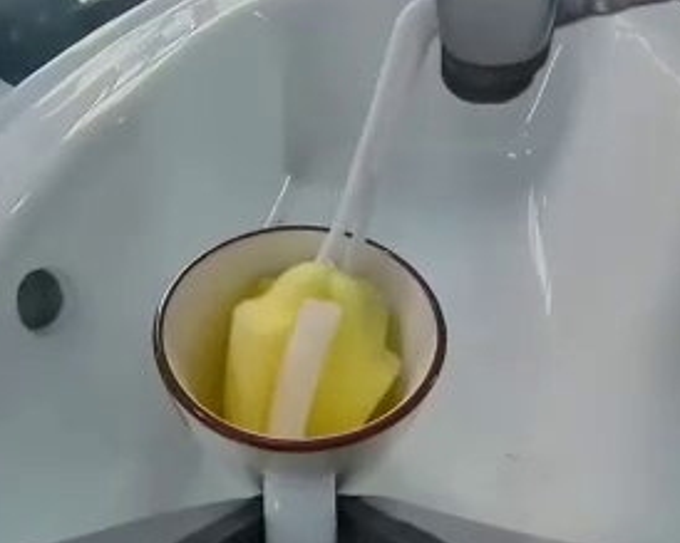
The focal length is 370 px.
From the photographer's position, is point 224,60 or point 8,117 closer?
point 8,117

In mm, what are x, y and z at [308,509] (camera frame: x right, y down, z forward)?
(-6, 54, 74)

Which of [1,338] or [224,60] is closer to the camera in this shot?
[1,338]

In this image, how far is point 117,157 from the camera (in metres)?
0.140

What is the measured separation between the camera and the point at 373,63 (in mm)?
244

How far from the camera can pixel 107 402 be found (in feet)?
0.412

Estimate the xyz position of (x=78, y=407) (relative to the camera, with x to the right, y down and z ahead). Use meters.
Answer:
(-0.096, 0.049, 0.113)

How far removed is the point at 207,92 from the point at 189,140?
3.4cm

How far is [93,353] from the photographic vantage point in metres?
0.123

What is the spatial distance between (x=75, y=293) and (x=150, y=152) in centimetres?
7.4

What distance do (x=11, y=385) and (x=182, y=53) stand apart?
0.573ft

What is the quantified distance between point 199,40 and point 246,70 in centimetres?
4.1

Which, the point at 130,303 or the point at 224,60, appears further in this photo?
the point at 224,60

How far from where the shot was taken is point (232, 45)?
209mm

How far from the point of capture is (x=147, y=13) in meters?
0.243

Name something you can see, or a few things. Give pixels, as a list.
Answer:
- long-handled sponge brush [311, 350]
- small round cup [204, 298]

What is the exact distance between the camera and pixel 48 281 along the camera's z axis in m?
0.108

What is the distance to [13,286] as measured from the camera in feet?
0.317
